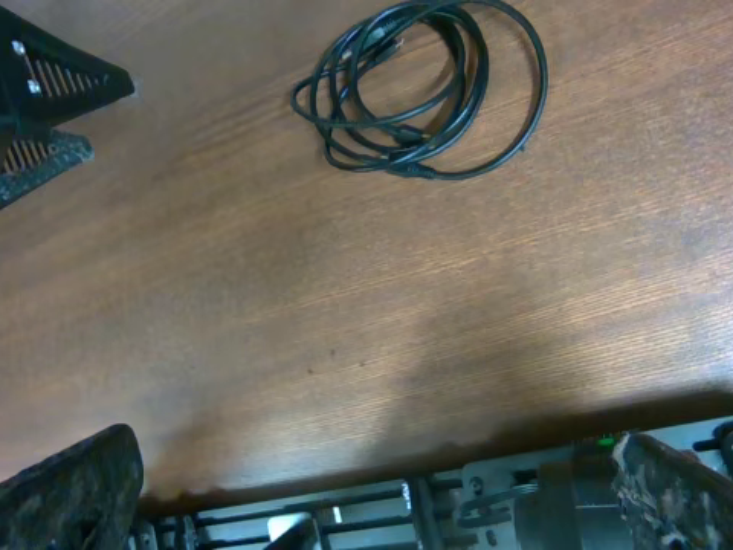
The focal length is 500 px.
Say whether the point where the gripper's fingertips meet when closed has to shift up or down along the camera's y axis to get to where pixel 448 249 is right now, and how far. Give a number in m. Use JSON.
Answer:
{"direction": "up", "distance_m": 0.054}

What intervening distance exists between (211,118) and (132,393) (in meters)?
0.292

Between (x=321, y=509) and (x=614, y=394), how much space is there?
24.4 cm

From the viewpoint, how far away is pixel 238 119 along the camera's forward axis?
479mm

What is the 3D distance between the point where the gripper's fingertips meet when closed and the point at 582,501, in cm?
15.3

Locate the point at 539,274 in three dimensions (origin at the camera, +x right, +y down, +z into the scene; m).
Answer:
(0.128, -0.001, 0.359)

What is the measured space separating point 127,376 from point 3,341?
20.8cm

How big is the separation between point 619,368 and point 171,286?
409 millimetres

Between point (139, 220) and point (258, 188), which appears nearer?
point (258, 188)

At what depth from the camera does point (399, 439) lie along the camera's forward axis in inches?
15.66

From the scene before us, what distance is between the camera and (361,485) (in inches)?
16.12

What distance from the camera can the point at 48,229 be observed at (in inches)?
22.99

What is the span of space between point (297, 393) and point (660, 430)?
0.280 metres

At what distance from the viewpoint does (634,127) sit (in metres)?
0.337

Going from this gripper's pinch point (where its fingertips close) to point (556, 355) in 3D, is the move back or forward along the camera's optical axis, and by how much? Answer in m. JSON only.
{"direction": "forward", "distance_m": 0.258}

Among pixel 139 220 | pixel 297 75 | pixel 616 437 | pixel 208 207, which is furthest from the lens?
pixel 139 220

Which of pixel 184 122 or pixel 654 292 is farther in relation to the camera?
pixel 184 122

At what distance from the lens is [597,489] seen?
0.206 metres

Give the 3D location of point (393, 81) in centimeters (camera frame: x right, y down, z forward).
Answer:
(2.3, -16.2, 41.4)

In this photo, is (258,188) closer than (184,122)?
Yes

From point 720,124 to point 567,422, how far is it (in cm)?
22.6

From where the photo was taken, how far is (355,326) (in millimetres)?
418

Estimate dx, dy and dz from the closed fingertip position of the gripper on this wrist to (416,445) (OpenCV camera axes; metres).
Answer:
(0.037, 0.100, 0.297)

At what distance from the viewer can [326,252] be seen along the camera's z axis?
43.3 cm

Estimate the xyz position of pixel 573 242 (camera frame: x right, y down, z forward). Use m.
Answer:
(0.149, -0.024, 0.351)

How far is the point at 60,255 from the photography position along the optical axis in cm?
57.3

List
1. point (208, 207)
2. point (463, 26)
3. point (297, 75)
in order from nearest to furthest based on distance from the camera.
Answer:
point (463, 26)
point (297, 75)
point (208, 207)
